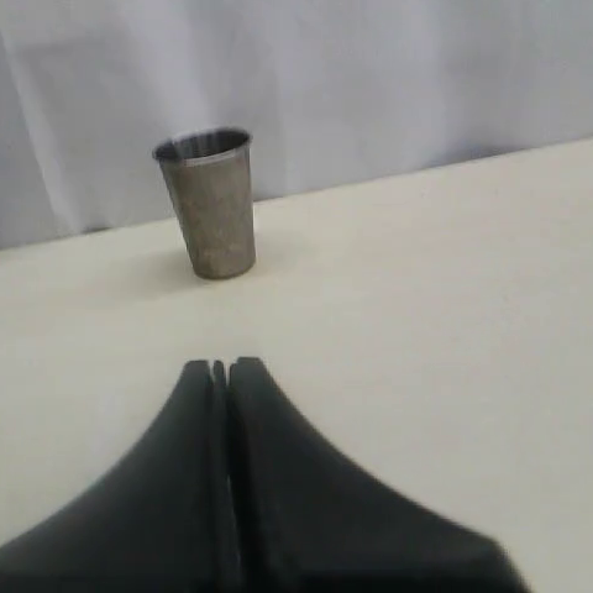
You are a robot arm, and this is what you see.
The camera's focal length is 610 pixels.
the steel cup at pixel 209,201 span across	0.067 m
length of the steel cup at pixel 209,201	0.133 m
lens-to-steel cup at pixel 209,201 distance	0.500 m
